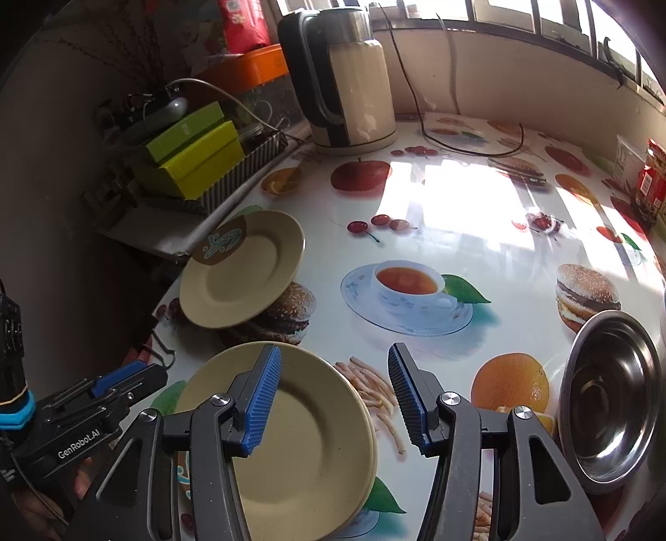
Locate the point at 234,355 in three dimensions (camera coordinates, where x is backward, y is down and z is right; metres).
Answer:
(-0.173, 0.054, -0.071)

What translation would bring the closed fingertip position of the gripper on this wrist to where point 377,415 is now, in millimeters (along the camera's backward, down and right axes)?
(-21, 51, 28)

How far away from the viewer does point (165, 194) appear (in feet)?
1.298

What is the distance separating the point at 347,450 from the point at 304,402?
0.149ft

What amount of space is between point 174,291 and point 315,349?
0.671 ft

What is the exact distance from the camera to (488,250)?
0.660 feet

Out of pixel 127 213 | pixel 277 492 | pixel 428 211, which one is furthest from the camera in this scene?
pixel 127 213

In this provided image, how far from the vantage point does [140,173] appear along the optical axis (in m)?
0.421

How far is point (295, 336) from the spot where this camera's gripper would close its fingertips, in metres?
0.077

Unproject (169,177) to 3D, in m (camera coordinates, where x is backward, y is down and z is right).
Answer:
(-0.317, -0.165, -0.255)

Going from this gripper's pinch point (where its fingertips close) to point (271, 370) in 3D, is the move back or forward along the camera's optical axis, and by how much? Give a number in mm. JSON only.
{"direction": "back", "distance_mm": 28}

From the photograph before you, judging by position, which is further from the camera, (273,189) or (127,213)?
(127,213)

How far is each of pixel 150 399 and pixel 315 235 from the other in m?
0.247

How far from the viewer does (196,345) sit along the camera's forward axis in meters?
0.219

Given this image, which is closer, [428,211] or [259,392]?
[259,392]

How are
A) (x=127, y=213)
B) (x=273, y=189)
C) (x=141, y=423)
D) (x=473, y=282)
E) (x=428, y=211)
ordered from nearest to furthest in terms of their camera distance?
(x=141, y=423)
(x=473, y=282)
(x=428, y=211)
(x=273, y=189)
(x=127, y=213)

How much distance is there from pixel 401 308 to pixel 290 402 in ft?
0.352

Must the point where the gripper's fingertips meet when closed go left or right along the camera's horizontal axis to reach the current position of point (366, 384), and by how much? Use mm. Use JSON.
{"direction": "right", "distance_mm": 22}

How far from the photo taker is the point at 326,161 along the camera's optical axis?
359 millimetres

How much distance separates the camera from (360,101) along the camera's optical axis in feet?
0.956

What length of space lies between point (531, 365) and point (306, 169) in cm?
36.6

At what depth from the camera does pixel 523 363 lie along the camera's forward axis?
0.139 metres

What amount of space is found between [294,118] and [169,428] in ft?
2.086

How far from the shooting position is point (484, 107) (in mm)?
368

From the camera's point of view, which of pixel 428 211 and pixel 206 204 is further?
pixel 206 204

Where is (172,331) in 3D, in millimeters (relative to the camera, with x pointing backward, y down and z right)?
(-236, 53, -174)

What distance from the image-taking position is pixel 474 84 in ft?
1.111
